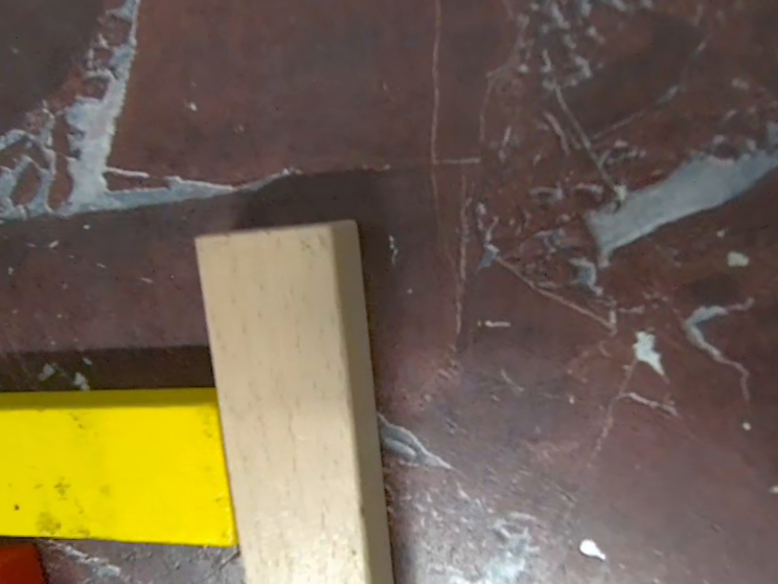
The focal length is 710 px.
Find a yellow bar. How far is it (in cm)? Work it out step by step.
Position in the image: (105, 465)
Edges: (63, 392), (63, 537)
Size in the image = 537 - 392 = 145 px
Actual size ≈ 3.2 cm
Depth = focal length * actual size / size in the image = 710 * 3.2 / 145 = 15.7 cm
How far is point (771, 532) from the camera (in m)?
0.14
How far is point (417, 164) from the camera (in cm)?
13.8
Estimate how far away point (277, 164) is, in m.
0.15
